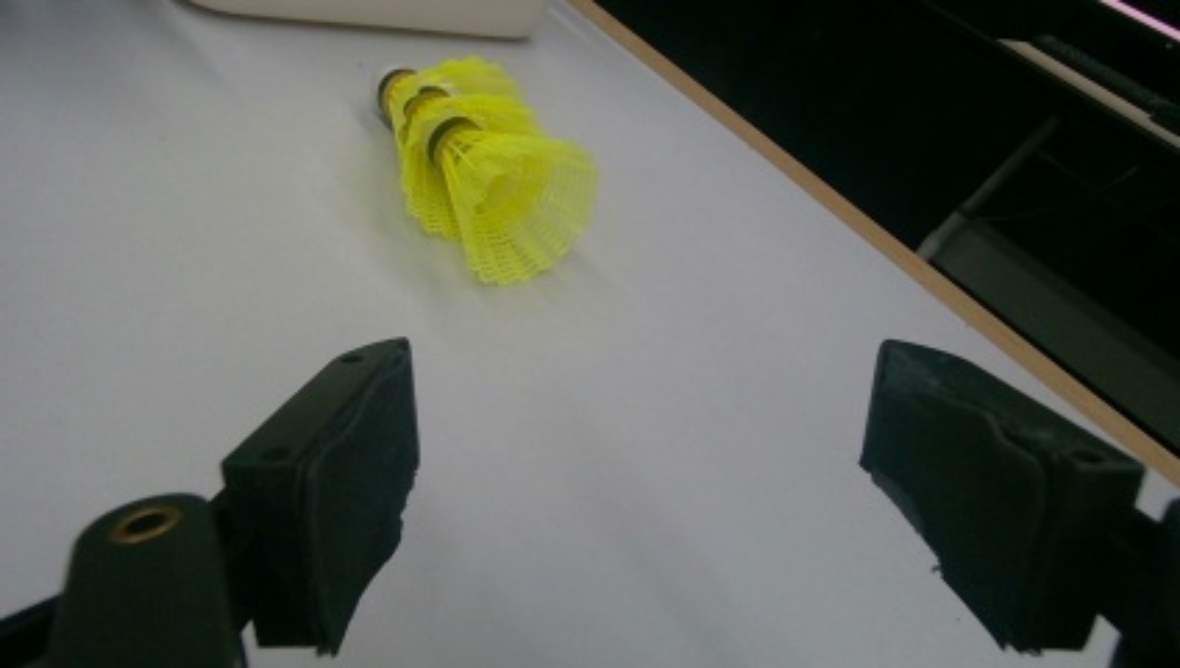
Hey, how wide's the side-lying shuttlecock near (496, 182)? 0.064 m.
